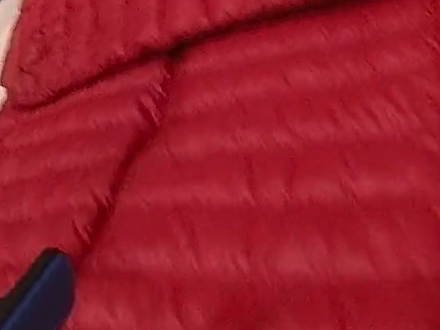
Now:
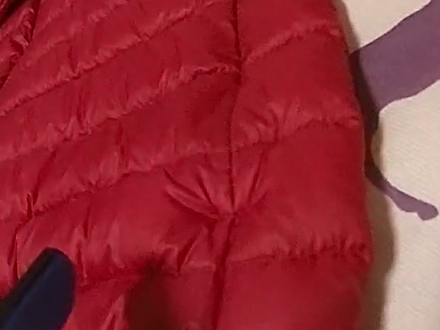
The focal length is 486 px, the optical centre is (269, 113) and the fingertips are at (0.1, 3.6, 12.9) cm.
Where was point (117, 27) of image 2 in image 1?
[312, 167]
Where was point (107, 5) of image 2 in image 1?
[294, 131]
